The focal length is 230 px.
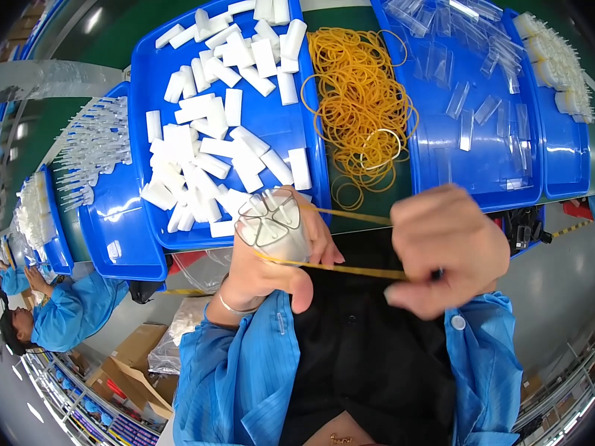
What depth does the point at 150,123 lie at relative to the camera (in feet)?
0.79

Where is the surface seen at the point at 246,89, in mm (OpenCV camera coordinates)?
(-59, -157, 230)

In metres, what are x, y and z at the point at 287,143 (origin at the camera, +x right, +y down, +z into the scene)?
(-0.011, -0.090, 0.248)

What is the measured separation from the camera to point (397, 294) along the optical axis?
120 mm

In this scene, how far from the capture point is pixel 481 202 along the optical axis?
224 millimetres

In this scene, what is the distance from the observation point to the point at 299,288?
0.14 m

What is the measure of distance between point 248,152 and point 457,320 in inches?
11.84

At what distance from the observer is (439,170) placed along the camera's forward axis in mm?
233

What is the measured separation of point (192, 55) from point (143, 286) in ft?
2.52

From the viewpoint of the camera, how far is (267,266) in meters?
0.16

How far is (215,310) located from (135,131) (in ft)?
0.92

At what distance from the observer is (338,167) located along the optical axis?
255 millimetres

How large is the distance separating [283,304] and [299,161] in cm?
14.9

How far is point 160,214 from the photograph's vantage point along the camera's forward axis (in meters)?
0.28

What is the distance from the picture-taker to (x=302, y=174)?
0.791 ft

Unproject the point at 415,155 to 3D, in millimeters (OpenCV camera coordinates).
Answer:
(128, -74, 216)
